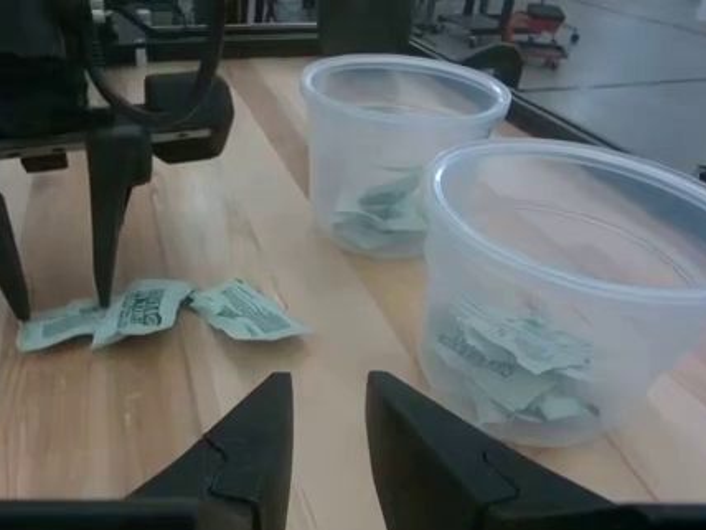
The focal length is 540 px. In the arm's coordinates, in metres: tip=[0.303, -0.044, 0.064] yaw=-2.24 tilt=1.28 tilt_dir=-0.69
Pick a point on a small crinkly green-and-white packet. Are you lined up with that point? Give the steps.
Small crinkly green-and-white packet: pixel (235, 307)
Where the gripper would land, going straight down: below the picture
Gap right in the picture ≈ -0.027 m
Gap up in the picture ≈ 0.134 m
Picture right, in the arm's axes = (cos(yaw), sin(yaw)) = (cos(-2.24), sin(-2.24)) = (-0.620, -0.784)
Picture up, in the arm's axes = (-sin(yaw), cos(yaw)) = (0.784, -0.620)
Move = gap right × picture right + gap up × picture up = -0.027 × (-0.620, -0.784) + 0.134 × (0.784, -0.620) = (0.122, -0.062) m
Goal = tip + move = (0.303, -0.044) + (0.122, -0.062) = (0.425, -0.106) m
Length of the move = √(0.122² + (-0.062)²) = 0.137 m
Lined up (within 0.02 m)? 0.137 ≥ 0.02, so no
